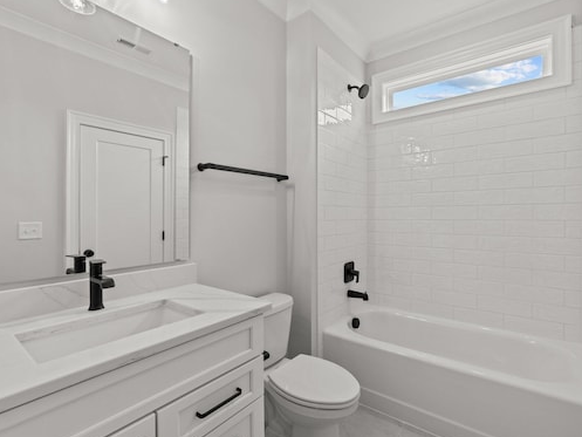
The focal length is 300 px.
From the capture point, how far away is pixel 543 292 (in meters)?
1.91

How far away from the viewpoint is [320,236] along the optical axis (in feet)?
6.92

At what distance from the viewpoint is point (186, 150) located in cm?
156

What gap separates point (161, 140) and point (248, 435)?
1.28 metres

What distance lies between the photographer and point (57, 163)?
1177 mm

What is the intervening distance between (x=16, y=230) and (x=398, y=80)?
266 cm

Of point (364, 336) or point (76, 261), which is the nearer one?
point (76, 261)

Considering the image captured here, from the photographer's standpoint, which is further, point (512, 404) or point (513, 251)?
point (513, 251)

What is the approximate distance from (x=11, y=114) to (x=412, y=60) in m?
2.58

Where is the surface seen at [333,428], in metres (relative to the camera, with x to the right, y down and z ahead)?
(0.21, 1.01, 1.46)

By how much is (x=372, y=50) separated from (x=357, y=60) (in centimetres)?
18

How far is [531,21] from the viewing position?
6.35 feet

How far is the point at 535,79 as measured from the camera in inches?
75.0

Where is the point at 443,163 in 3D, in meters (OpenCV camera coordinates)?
(1.21, -0.43, 2.30)

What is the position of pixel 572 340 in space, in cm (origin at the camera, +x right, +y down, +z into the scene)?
(180, 78, 181)

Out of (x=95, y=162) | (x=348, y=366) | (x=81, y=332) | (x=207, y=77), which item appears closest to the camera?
(x=81, y=332)

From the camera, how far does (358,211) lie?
258 cm

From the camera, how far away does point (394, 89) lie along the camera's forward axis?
2619 mm

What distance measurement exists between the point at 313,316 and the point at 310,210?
28.8 inches

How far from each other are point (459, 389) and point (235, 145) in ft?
6.11

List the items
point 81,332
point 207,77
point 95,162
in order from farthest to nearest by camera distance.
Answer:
point 207,77
point 95,162
point 81,332

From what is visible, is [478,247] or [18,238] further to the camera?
[478,247]

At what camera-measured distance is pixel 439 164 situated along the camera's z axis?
7.60ft
